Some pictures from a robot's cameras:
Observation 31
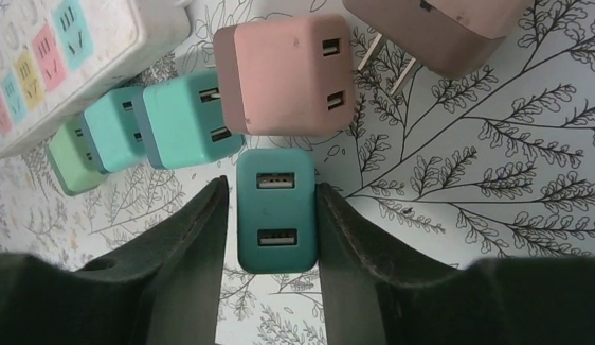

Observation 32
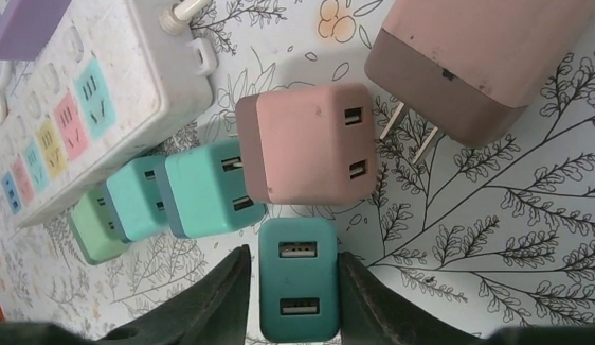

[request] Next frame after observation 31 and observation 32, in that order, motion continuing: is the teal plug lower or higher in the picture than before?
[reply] lower
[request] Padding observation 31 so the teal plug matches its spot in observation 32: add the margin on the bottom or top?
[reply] top
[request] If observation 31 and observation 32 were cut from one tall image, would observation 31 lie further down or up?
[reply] down
